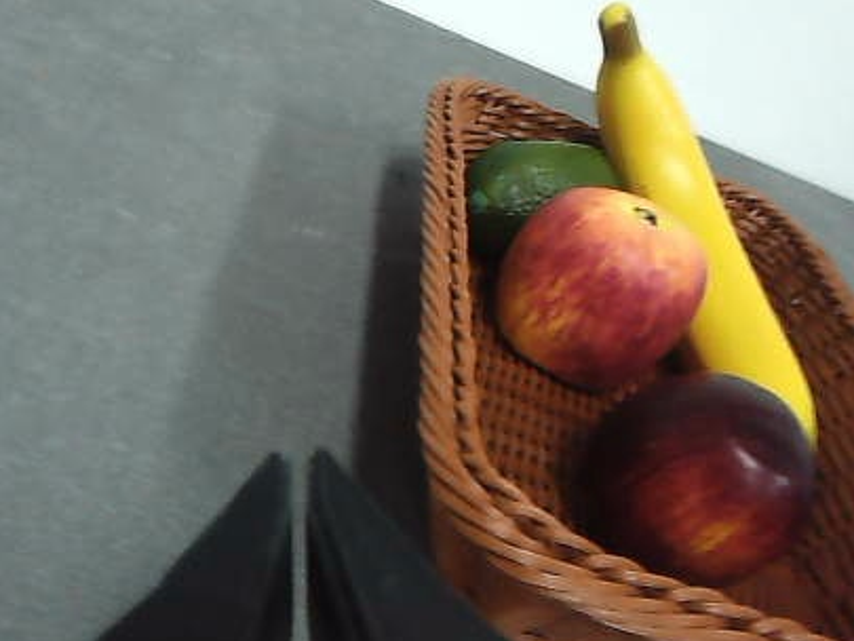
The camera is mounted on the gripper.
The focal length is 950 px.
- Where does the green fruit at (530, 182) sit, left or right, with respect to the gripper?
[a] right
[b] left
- a
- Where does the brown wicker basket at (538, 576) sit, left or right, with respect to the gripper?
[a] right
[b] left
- a
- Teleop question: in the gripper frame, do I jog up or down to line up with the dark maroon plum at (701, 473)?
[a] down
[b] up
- a
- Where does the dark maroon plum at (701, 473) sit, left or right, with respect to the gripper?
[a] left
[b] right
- b
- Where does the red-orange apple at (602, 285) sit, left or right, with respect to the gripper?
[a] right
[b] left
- a
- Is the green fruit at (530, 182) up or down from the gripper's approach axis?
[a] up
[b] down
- b
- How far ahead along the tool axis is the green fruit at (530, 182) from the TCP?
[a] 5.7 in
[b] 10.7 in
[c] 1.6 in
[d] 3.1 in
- b
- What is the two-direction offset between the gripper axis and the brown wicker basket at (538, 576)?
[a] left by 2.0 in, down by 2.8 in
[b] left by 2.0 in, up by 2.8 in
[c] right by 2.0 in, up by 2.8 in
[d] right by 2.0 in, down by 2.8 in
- d
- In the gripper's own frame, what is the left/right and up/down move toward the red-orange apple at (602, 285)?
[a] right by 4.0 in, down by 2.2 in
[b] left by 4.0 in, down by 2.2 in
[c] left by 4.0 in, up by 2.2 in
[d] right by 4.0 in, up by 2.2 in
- a
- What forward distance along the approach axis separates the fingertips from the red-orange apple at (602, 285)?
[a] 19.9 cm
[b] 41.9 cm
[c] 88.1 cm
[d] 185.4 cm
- a
